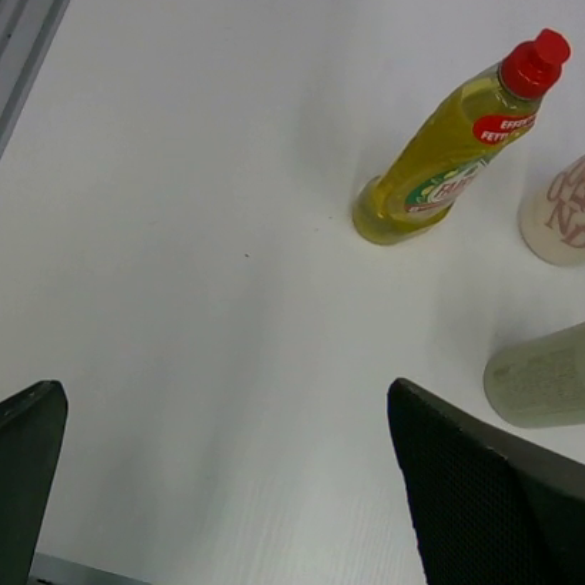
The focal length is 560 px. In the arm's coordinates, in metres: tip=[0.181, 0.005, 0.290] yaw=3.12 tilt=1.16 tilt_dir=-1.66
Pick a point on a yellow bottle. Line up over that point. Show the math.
Yellow bottle: at (488, 113)
Where the gripper would land: (173, 451)
Gap right in the picture ≈ 0.172 m
Gap up in the picture ≈ 0.186 m
Picture right, in the arm's axes = (cos(yaw), sin(yaw)) = (cos(3.12), sin(3.12)) = (-1.000, 0.022)
Picture up, in the arm's axes = (-sin(yaw), cos(yaw)) = (-0.022, -1.000)
Move = gap right * picture right + gap up * picture up = 0.172 * (-1.000, 0.022) + 0.186 * (-0.022, -1.000) = (-0.176, -0.182) m
New position = tip + move = (0.181, 0.005) + (-0.176, -0.182) = (0.005, -0.177) m
Length of the move = sqrt((-0.176)^2 + (-0.182)^2) = 0.253 m
Already lined up (within 0.02 m)? 0.253 >= 0.02, so no
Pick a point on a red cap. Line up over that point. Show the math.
Red cap: at (530, 70)
Where the gripper would land: (173, 451)
Gap right in the picture ≈ 0.178 m
Gap up in the picture ≈ 0.191 m
Picture right, in the arm's axes = (cos(yaw), sin(yaw)) = (cos(3.12), sin(3.12)) = (-1.000, 0.022)
Picture up, in the arm's axes = (-sin(yaw), cos(yaw)) = (-0.022, -1.000)
Move = gap right * picture right + gap up * picture up = 0.178 * (-1.000, 0.022) + 0.191 * (-0.022, -1.000) = (-0.182, -0.187) m
New position = tip + move = (0.181, 0.005) + (-0.182, -0.187) = (-0.001, -0.182) m
Length of the move = sqrt((-0.182)^2 + (-0.187)^2) = 0.261 m
Already lined up (within 0.02 m)? 0.261 >= 0.02, so no
